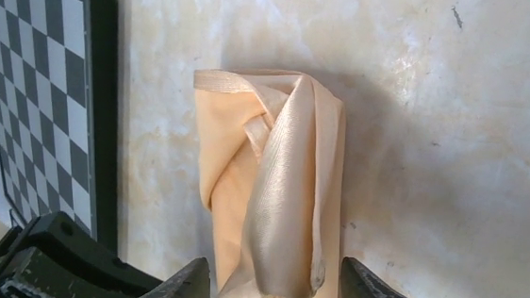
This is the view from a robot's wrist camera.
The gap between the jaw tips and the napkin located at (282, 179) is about 0.032 m.
